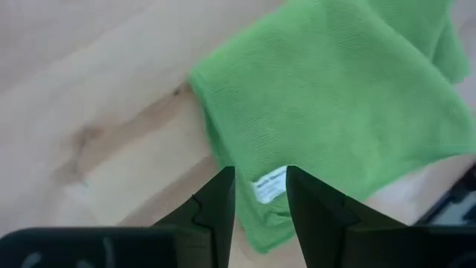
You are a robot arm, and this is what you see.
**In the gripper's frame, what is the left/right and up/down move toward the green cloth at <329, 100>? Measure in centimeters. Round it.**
right by 5 and up by 2

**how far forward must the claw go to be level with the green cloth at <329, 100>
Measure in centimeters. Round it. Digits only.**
7

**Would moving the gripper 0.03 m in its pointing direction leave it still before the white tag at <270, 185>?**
yes

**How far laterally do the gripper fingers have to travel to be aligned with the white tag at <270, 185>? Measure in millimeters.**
right by 10

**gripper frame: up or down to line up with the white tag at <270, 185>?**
down

